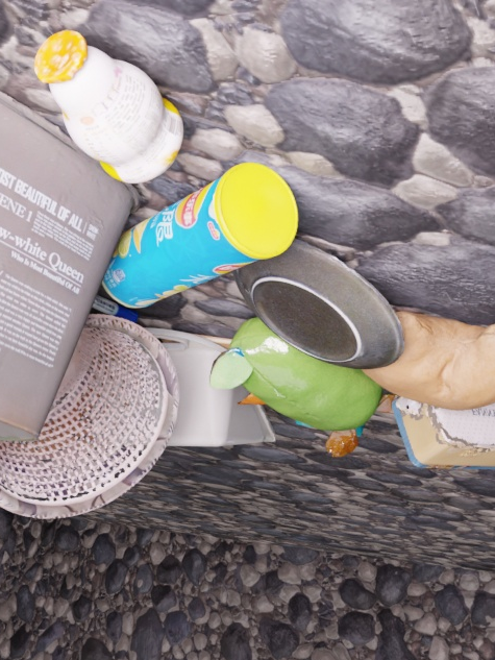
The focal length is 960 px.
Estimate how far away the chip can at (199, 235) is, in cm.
77.9
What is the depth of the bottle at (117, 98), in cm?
60.3
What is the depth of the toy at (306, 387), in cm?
106.5
